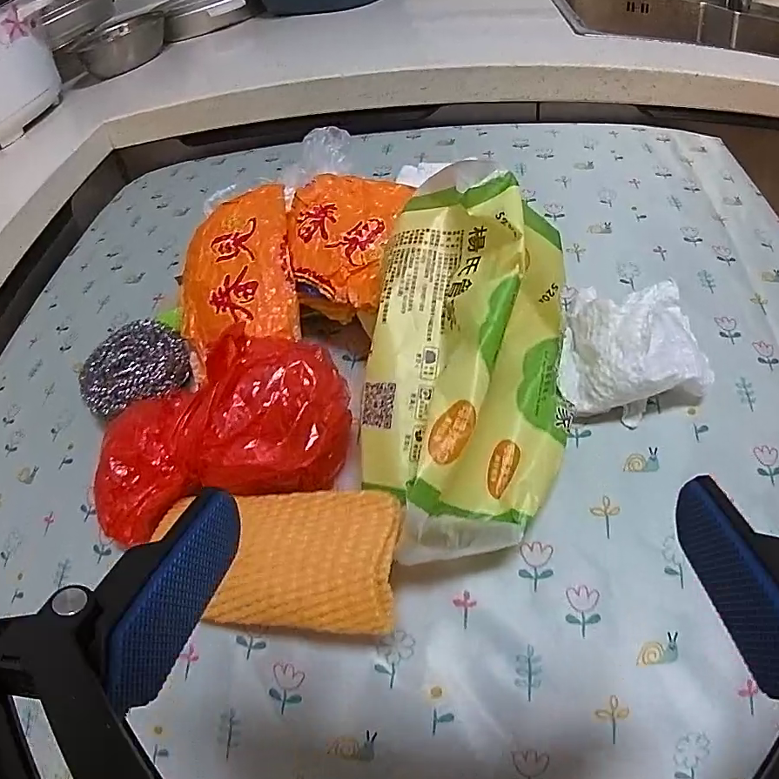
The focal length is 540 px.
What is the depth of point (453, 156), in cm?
48.6
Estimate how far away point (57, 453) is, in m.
0.280
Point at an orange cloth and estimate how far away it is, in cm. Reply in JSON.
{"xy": [313, 558], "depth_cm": 18.6}
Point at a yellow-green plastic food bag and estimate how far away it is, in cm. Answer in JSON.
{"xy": [463, 416], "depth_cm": 18.6}
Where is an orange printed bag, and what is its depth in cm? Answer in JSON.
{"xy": [236, 278], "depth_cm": 30.2}
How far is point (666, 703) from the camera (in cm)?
17.3
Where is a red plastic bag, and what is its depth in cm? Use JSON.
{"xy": [265, 424], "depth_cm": 22.0}
